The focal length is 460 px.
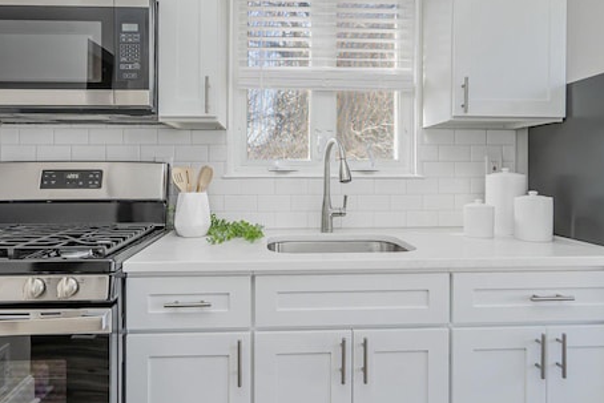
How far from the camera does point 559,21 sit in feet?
6.29

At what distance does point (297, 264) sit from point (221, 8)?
3.68 ft

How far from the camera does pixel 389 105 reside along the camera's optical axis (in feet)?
7.66

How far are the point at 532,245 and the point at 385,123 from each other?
2.94 ft

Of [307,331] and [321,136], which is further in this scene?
[321,136]

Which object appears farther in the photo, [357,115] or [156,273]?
[357,115]

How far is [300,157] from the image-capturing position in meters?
2.32

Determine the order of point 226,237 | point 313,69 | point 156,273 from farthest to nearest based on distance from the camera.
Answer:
point 313,69, point 226,237, point 156,273

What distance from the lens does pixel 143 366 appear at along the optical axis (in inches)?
57.6

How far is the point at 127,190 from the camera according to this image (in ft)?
6.74

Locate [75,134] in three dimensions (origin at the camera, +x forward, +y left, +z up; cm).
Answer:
(212, 105, 31)

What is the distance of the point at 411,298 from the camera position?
1.54 m

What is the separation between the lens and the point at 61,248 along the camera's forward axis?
1.40 metres

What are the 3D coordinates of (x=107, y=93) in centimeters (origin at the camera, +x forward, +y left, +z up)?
(172, 73, 41)

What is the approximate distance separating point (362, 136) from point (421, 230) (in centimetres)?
54

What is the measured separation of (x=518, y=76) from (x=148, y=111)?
4.93 feet

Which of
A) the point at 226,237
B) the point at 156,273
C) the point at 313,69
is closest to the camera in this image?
the point at 156,273

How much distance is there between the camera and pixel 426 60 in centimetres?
217

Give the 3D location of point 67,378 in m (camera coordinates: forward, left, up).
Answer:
(1.30, 0.66, -0.50)

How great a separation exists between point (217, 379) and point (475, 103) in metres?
1.45

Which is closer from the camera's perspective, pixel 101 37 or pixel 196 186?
pixel 101 37

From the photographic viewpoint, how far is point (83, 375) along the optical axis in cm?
131

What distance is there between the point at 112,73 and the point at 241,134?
699mm
